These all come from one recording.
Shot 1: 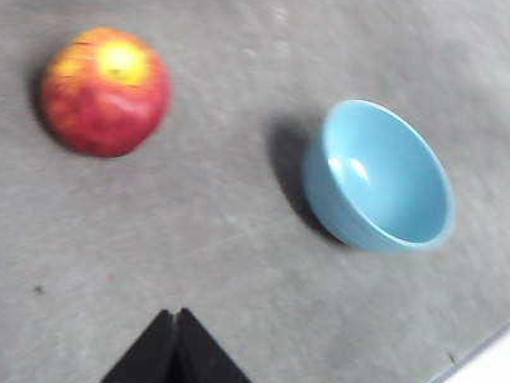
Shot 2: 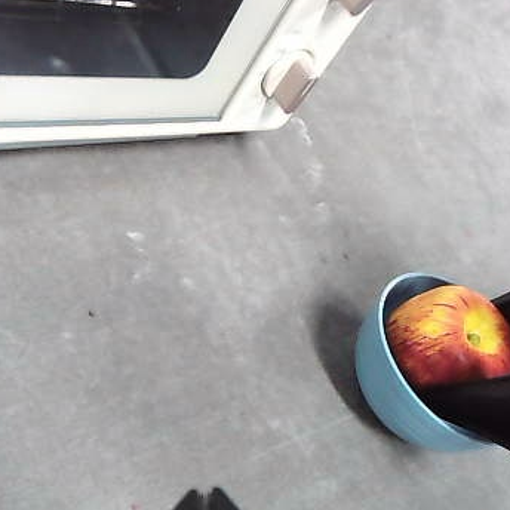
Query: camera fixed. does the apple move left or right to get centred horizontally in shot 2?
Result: Left
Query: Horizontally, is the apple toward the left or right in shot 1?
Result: Left
